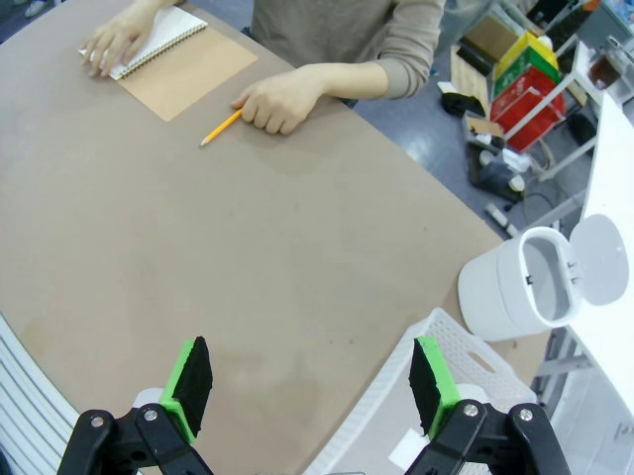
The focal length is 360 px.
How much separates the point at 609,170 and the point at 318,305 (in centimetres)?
97.8

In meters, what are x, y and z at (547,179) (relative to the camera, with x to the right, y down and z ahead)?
(1.508, -0.433, 1.999)

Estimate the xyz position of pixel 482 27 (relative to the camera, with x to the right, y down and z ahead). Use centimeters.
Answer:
(124.6, -164.2, 215.2)

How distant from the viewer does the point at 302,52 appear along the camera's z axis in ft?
2.255

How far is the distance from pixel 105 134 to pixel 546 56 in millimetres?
2597

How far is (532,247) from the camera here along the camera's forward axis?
0.461 m

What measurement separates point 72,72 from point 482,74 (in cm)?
255.0

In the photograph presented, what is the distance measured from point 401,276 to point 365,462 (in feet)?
0.836

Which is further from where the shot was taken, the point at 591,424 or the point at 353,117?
the point at 591,424

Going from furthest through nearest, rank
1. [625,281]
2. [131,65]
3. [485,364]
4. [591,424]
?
[591,424], [131,65], [485,364], [625,281]

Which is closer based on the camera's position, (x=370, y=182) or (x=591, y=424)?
(x=370, y=182)

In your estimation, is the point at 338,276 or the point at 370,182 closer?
the point at 338,276

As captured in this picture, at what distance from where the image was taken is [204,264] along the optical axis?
428 mm

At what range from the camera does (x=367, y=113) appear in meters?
1.766

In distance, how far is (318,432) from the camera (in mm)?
392

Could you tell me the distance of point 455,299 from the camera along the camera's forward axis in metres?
0.499

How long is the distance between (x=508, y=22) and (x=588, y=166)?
129.8 cm

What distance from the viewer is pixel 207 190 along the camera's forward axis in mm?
461

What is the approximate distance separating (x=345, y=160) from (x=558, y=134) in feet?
8.566

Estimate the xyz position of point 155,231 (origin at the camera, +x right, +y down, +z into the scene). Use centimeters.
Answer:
(-20.5, -1.8, 42.5)

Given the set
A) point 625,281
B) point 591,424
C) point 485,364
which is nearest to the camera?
point 625,281

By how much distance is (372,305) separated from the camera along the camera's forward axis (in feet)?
1.525

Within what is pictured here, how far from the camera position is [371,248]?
492mm
